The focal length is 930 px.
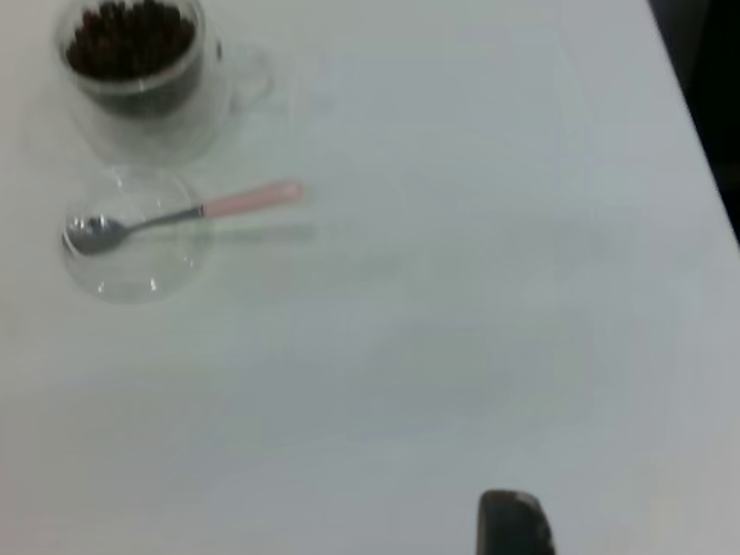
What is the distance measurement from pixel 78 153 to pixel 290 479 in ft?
0.820

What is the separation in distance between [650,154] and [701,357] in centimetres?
13.4

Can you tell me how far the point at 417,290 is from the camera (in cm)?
52.6

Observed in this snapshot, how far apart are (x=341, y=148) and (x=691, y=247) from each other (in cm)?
21.4

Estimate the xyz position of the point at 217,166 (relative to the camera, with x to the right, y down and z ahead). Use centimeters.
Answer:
(-9.4, -6.8, 56.9)

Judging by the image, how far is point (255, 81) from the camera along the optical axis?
0.601m

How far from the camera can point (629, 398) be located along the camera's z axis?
1.617 feet

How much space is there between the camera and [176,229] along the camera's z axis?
0.548 meters

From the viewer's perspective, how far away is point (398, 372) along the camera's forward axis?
501mm

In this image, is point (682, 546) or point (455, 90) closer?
point (682, 546)

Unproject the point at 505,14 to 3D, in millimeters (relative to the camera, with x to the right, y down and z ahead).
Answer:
(90, -174, 624)

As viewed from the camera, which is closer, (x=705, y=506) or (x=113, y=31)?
(x=705, y=506)

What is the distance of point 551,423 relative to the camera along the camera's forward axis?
0.487 m

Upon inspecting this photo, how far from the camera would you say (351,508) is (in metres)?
0.466

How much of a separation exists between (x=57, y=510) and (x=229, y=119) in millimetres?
258

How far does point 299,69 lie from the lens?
1.986 ft

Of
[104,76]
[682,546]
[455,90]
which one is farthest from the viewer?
[455,90]

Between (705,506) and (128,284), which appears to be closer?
(705,506)

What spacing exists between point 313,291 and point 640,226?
0.193 m

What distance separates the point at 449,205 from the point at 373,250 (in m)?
0.055

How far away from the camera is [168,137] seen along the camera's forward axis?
57.8 cm

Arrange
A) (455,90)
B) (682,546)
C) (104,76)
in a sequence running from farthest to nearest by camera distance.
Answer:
1. (455,90)
2. (104,76)
3. (682,546)

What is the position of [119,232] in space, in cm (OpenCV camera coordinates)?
(-14.8, -2.7, 54.7)
